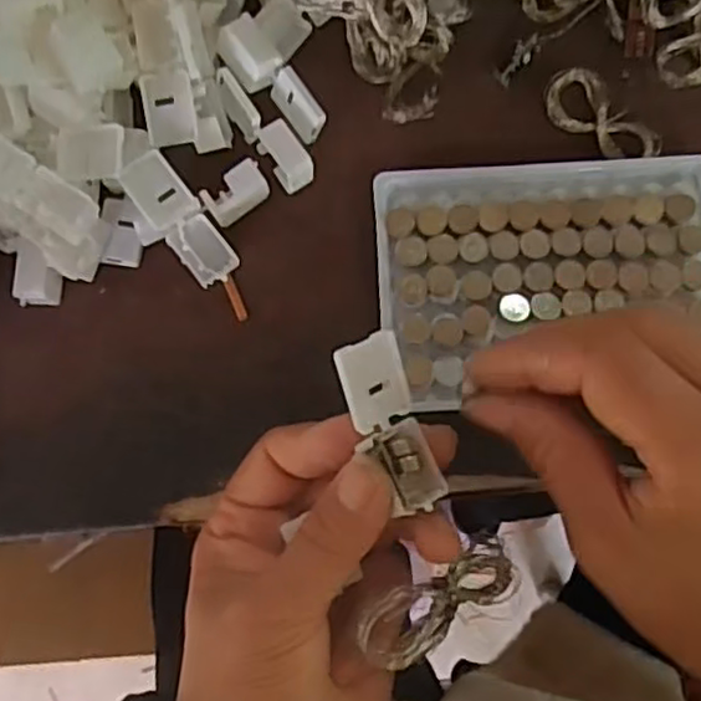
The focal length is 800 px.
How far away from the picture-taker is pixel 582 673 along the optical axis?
438 mm

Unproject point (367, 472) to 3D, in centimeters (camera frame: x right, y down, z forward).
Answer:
(0.5, 3.5, 23.1)

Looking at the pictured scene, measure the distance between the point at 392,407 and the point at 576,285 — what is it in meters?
0.101

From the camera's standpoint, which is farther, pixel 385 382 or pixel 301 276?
pixel 301 276

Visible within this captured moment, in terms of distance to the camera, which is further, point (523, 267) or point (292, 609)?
point (523, 267)

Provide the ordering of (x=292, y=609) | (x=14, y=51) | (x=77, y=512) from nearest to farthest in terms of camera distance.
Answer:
(x=292, y=609) < (x=14, y=51) < (x=77, y=512)

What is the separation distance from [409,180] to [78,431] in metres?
0.165

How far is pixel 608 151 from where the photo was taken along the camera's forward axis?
0.323 meters

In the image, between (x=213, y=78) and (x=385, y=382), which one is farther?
(x=213, y=78)

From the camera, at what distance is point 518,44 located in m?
0.324

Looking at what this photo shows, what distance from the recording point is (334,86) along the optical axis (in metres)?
0.329

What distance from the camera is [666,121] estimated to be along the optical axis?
32.6cm

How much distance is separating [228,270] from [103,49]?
93mm

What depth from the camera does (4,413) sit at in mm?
315

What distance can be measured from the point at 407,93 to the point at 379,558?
0.185 m

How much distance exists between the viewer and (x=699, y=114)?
1.072ft

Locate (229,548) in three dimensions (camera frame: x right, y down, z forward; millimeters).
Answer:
(-40, 66, 263)

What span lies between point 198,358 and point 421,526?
0.412 feet

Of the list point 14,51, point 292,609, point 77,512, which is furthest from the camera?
point 77,512

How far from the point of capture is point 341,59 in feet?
1.080

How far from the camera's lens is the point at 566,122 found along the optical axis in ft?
1.059

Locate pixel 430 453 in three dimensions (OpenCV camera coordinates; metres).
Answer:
(0.024, 0.031, 0.244)

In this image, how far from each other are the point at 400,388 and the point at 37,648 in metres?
0.678
